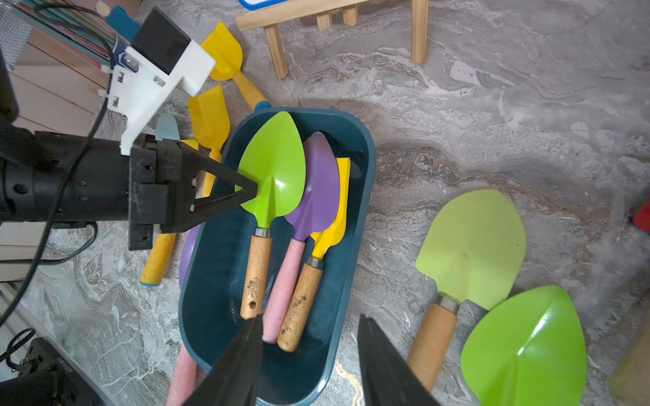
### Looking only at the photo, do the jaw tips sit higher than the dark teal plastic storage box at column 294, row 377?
Yes

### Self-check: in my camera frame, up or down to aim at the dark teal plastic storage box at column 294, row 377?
Down

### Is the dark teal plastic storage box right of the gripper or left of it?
Left

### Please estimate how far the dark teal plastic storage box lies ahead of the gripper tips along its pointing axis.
56 mm

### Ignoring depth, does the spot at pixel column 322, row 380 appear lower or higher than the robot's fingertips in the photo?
Lower

